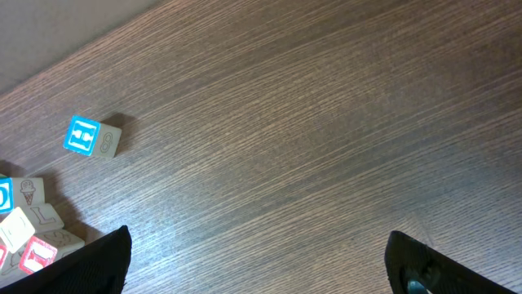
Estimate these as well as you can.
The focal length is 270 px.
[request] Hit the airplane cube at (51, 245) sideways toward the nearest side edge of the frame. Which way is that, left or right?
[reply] left
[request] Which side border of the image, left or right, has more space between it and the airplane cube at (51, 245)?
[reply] right
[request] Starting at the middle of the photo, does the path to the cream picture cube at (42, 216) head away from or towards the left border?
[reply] towards
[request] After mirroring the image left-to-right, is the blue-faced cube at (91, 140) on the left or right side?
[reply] right
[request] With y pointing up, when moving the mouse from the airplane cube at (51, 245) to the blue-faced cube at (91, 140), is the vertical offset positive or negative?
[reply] positive
